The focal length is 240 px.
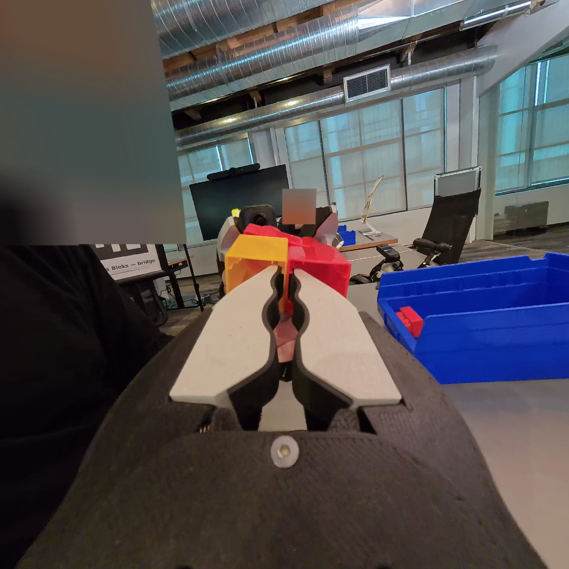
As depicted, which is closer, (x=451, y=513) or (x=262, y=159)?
(x=451, y=513)

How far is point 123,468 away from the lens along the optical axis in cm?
5.1

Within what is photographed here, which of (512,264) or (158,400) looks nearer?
(158,400)

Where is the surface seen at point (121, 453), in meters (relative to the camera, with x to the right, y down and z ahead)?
(-0.036, 0.038, 0.053)

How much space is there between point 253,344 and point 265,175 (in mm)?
4153

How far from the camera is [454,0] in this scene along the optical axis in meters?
2.366

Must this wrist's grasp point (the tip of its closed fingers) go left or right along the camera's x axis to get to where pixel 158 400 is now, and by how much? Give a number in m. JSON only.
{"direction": "left", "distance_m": 0.034}

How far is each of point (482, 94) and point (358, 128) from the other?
6.259 feet

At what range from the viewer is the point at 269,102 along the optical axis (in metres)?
4.371

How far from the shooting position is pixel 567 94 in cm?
387.2

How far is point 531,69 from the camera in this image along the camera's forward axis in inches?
150.46

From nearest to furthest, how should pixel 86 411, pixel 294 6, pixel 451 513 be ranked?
pixel 451 513 → pixel 86 411 → pixel 294 6

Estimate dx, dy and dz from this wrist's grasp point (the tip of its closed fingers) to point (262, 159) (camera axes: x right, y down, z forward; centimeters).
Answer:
(-44.4, -250.0, 464.6)

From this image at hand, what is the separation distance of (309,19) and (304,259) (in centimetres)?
410.8

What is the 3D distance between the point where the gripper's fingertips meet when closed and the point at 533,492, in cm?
25.7

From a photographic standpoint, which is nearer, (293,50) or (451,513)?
(451,513)

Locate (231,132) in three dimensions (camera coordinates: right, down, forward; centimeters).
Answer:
(-96.6, -274.2, 431.0)

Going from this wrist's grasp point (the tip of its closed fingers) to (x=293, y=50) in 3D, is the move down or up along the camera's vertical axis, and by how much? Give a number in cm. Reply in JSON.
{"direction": "up", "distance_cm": 259.6}

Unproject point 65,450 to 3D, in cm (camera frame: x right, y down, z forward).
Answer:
(-18.6, 14.1, 20.3)

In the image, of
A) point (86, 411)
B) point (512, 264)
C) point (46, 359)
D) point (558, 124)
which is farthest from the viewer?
point (558, 124)

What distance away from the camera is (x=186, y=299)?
3.908 m

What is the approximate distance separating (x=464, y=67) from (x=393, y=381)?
5.412 m

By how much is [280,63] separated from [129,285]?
3.274m

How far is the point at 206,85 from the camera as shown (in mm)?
2978

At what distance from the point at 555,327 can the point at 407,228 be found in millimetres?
5300

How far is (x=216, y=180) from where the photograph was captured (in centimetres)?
394.9

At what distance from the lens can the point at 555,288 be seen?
0.404m
